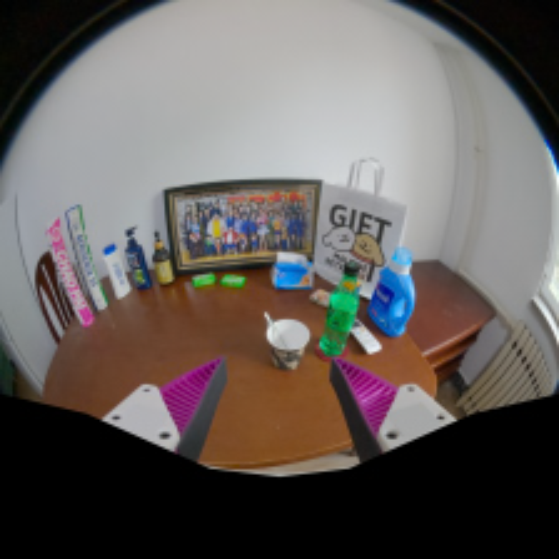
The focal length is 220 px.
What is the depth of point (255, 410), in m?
0.39
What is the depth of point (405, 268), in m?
0.50
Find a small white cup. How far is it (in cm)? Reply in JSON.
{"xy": [288, 340], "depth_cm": 50.2}
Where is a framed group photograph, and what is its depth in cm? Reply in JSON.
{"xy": [230, 223], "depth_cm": 80.6}
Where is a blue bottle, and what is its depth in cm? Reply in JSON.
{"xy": [393, 300], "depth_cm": 53.6}
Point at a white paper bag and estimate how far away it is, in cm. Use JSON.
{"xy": [363, 228], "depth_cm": 64.3}
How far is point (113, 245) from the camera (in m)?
0.61
